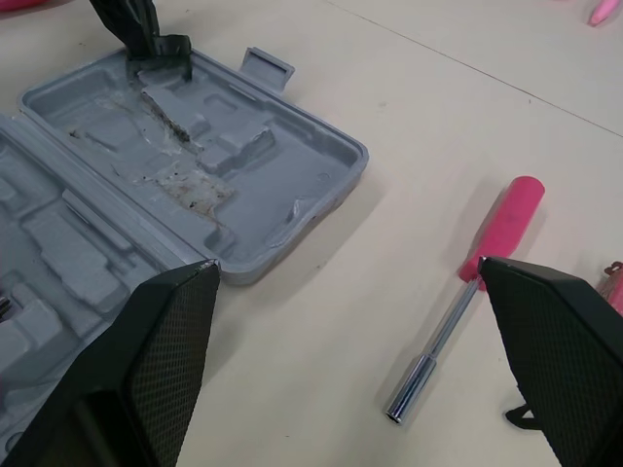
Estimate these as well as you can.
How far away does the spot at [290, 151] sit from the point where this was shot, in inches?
9.9 inches, roughly.
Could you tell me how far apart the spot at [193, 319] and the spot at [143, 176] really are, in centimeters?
It comes to 17.6 centimeters.
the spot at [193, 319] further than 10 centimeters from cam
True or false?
false
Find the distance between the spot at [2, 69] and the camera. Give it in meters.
It's 0.287 meters away.
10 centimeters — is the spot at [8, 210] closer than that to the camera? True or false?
false
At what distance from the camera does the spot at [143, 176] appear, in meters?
0.230 meters or so.
